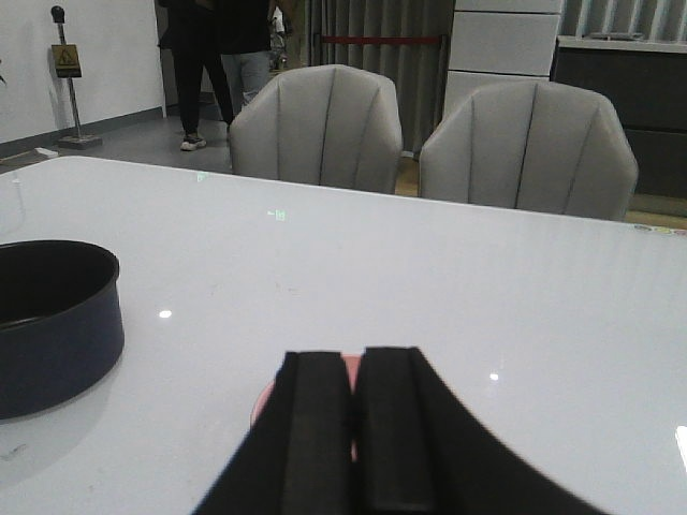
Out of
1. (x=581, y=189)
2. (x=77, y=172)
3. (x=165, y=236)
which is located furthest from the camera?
(x=581, y=189)

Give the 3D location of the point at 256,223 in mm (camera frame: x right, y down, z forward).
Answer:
(-130, -33, 815)

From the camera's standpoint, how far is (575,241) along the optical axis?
0.775 metres

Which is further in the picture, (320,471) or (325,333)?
(325,333)

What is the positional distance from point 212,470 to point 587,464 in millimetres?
276

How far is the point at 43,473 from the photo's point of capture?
0.375 m

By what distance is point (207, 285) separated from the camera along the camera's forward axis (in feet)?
2.056

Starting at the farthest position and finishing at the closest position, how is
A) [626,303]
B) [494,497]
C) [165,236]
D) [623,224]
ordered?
[623,224], [165,236], [626,303], [494,497]

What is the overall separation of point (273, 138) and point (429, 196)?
1.524 ft

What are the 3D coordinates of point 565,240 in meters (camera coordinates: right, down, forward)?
(0.329, -0.006, 0.779)

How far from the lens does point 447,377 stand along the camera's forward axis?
0.483 metres

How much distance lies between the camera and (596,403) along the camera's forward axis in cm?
45.6

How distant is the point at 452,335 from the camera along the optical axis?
0.546 metres

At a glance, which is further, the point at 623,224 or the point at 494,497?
the point at 623,224

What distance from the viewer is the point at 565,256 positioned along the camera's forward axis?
729mm

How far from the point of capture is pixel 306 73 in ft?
4.675

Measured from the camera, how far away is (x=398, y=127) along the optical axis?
131.0 cm

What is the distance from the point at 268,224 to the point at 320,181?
67.9 cm

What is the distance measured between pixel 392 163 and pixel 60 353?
3.223 feet

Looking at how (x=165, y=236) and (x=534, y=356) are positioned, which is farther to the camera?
(x=165, y=236)

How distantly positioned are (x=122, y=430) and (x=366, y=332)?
0.244 m

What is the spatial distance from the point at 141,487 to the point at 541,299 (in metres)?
0.460

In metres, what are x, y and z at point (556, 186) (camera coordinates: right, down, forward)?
(0.502, -0.137, 1.234)
